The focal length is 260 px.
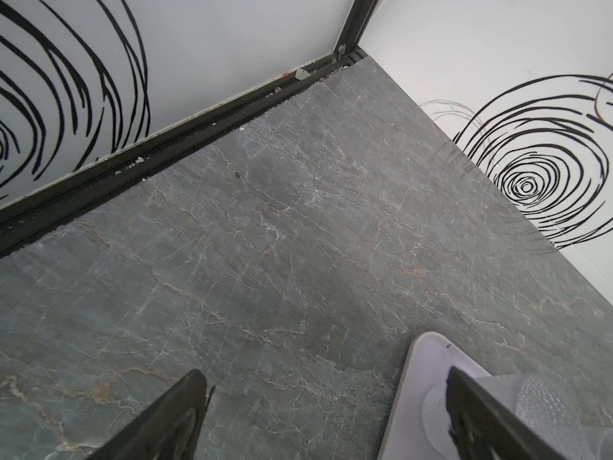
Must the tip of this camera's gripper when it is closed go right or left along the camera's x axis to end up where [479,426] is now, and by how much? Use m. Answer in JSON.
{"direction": "right", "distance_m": 0.042}

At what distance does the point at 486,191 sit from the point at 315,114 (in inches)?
13.08

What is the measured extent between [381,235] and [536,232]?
14.36 inches

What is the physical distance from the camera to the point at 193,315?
8.30 inches

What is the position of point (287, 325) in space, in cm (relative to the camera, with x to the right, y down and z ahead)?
(-1.5, 8.0, 23.1)

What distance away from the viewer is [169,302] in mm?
209

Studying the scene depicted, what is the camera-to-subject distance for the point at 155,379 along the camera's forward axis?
187 mm

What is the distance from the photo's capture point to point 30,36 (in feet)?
0.609

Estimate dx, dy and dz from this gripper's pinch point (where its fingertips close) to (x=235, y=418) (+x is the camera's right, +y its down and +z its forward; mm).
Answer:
(-58, 78, 99)

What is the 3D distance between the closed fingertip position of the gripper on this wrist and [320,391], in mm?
147

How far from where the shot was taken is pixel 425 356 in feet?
0.852

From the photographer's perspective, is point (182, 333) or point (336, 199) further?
point (336, 199)

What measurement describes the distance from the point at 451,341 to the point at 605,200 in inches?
16.32

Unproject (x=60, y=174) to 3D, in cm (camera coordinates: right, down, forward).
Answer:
(-22.9, -4.9, 26.3)

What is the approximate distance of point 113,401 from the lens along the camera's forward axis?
6.95 inches

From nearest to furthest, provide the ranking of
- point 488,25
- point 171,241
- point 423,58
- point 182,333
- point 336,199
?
point 182,333 → point 171,241 → point 336,199 → point 488,25 → point 423,58

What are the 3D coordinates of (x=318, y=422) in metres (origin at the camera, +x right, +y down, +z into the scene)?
(0.011, 0.147, 0.208)

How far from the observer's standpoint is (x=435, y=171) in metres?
0.404

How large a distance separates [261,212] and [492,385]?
0.789 feet

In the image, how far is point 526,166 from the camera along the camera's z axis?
0.454 metres

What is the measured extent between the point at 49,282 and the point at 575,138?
0.680 metres

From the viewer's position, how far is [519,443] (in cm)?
5.6

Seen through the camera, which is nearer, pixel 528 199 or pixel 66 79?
pixel 66 79

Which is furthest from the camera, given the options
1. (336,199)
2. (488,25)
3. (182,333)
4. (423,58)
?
(423,58)

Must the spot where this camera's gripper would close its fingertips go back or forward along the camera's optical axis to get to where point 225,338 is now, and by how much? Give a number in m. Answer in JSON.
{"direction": "forward", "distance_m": 0.118}

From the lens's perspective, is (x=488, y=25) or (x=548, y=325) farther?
(x=488, y=25)

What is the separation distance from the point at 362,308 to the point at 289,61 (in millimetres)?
377
